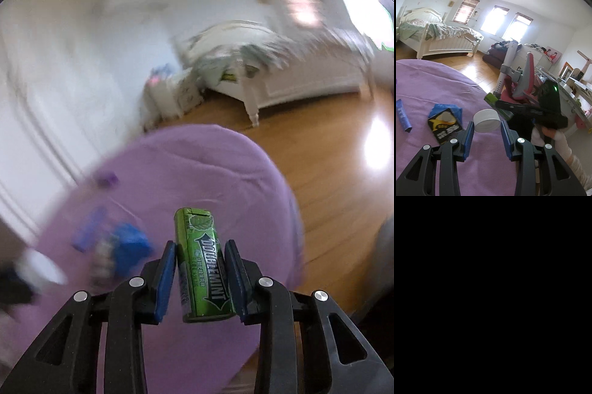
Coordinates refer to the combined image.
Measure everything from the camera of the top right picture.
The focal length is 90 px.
Measured in 3D, the distance from the point at (x=516, y=80) to the blue wrapper at (x=444, y=107) is 625 mm.
The estimated distance from the purple table at (x=422, y=84) to the point at (x=440, y=62) is 1642 mm.
The depth gap between the green box at (x=492, y=98) and the farther point at (x=431, y=42) is 888 mm.
Straight-line distance, the point at (x=550, y=57) to the green box at (x=492, y=98): 2844 mm.
The depth at the blue wrapper at (x=444, y=107) is 177 mm.
Of the white round cap at (x=487, y=120) and the purple table at (x=422, y=84), nearest the camera position is the white round cap.
The white bed at (x=441, y=39) has a depth from the camera of 1207 mm.
In camera coordinates, the point at (x=521, y=103) has a depth of 755 mm.
